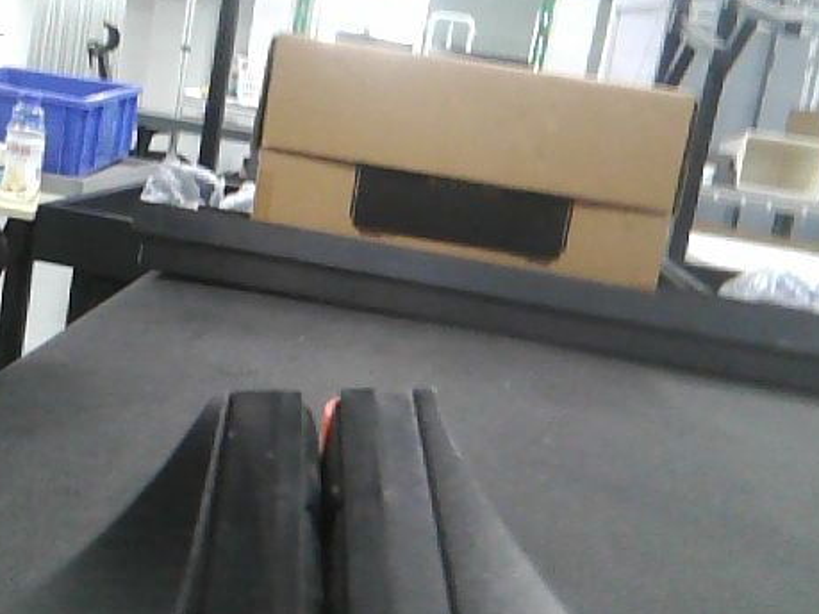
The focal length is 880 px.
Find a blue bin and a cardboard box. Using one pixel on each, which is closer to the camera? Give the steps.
Blue bin: at (90, 115), depth ~ 158.9 cm
Cardboard box: at (491, 163), depth ~ 97.5 cm
Comparison: 97.5 < 158.9
Closer to the camera: cardboard box
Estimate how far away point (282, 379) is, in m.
0.73
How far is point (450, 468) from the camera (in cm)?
9.6
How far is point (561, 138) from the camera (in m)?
0.97
